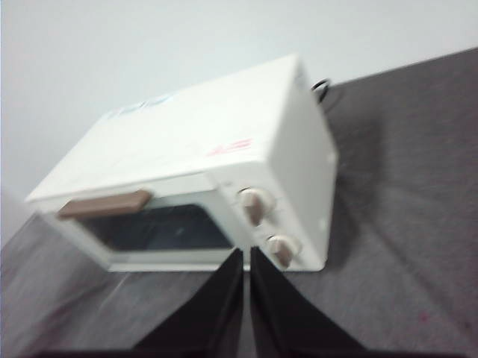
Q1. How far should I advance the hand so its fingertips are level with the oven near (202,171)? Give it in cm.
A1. 19.4 cm

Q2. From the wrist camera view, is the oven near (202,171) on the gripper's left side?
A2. Yes

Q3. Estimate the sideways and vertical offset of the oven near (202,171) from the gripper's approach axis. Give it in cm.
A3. Left 4.0 cm, down 3.8 cm

